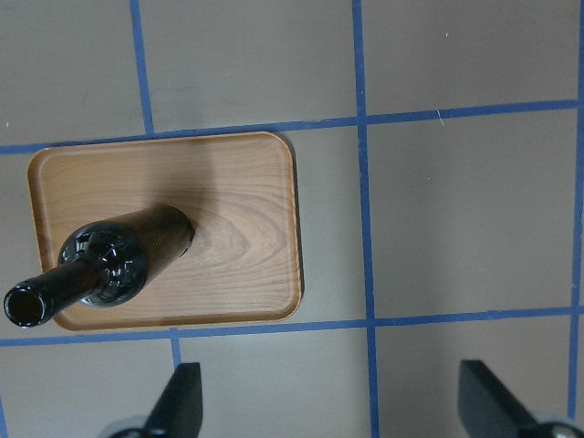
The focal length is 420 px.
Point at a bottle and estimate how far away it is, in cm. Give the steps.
Location: (112, 255)
Endpoints: (86, 225), (109, 306)
Span in pixels = sqrt((109 - 86)**2 + (306 - 225)**2) = 84 px
Physical span ~ 7.1 cm
Distance from the camera = focal length * physical span / span in pixels = 420 * 7.1 / 84 = 35.5 cm
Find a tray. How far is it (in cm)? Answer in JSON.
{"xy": [238, 274], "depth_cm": 51.1}
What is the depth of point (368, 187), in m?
0.491
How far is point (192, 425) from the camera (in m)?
0.135
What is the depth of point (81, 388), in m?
0.545
